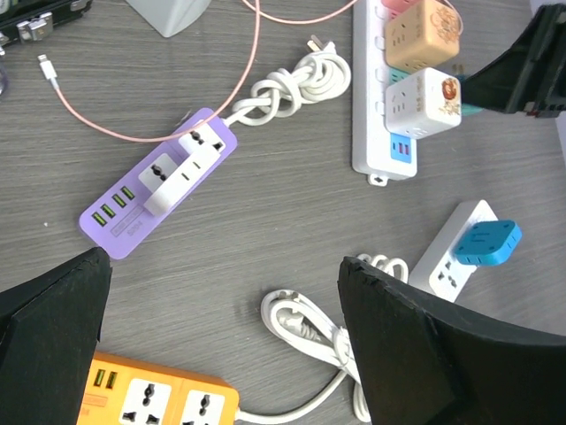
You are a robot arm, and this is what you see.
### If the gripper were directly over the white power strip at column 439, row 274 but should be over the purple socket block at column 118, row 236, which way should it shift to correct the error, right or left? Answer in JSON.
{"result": "left"}

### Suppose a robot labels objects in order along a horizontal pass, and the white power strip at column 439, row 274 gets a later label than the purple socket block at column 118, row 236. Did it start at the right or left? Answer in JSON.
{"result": "left"}

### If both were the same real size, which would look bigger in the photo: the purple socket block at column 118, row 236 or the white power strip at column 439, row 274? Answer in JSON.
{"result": "the purple socket block"}

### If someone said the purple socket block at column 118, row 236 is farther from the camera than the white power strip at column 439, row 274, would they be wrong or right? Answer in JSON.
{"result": "wrong"}

